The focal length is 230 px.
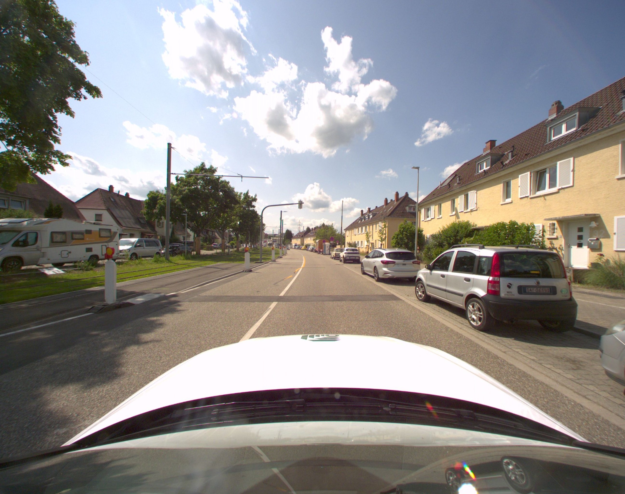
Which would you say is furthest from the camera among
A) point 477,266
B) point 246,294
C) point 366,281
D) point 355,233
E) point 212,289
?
point 355,233

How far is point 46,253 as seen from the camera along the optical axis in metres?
12.4

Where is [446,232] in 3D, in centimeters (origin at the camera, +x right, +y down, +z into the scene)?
(969, -94, 1747)

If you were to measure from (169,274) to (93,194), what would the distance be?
3574cm

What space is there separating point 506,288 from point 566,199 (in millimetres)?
11462

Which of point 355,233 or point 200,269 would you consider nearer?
point 200,269

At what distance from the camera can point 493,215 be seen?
1549cm

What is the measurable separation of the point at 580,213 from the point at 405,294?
9.17 meters

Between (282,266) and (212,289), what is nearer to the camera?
(212,289)

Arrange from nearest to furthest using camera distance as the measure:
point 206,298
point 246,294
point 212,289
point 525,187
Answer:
point 206,298, point 246,294, point 212,289, point 525,187

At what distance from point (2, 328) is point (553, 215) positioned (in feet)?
63.5

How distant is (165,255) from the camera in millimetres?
21821

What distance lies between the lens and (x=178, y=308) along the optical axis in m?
5.88

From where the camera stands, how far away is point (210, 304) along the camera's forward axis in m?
6.25

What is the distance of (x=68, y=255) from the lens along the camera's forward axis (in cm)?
1356

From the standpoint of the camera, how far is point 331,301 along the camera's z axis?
6702 mm

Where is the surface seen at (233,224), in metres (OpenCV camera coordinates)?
(-15.51, -3.77, 43.21)

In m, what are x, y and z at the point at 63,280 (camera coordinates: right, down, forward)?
(-10.97, 1.50, 10.12)

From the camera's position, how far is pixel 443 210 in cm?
2163

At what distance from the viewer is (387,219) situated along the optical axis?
121 feet

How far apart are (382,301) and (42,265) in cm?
1722

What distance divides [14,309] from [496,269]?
422 inches
